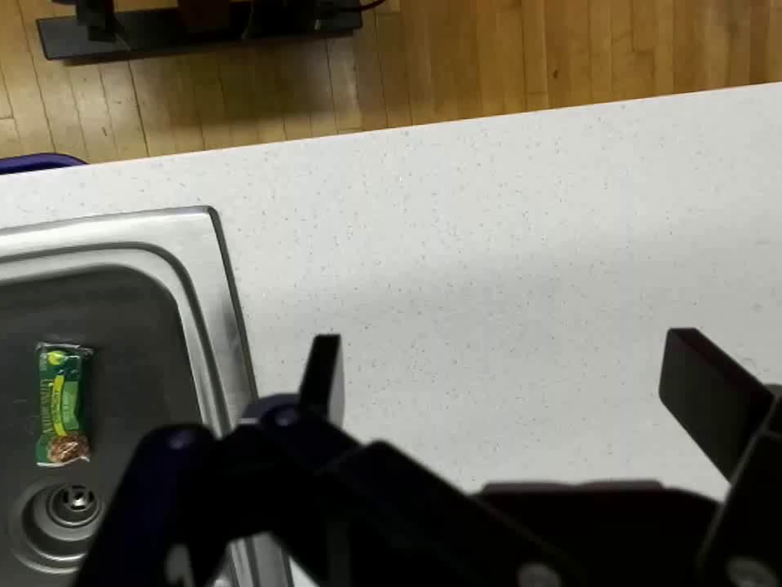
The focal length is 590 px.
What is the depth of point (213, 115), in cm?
126.6
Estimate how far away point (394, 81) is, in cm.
134.6
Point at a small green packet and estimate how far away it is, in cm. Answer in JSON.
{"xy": [61, 403], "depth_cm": 58.6}
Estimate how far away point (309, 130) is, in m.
1.323
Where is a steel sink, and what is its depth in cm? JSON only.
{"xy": [189, 236], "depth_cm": 48.1}
